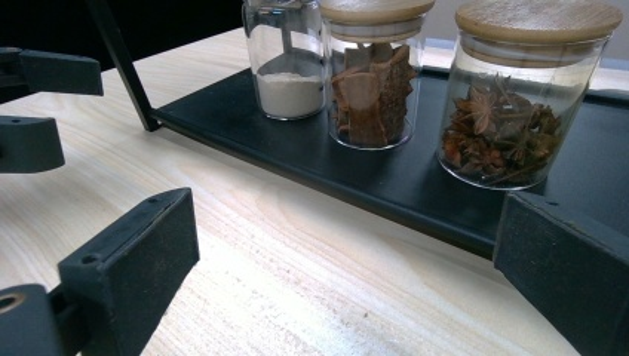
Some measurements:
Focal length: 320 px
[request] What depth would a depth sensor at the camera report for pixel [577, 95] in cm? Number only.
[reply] 15.2
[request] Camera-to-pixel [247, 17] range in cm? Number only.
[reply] 22.3
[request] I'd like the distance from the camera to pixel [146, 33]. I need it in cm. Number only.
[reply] 86.3
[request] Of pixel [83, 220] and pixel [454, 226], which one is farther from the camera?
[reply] pixel [83, 220]
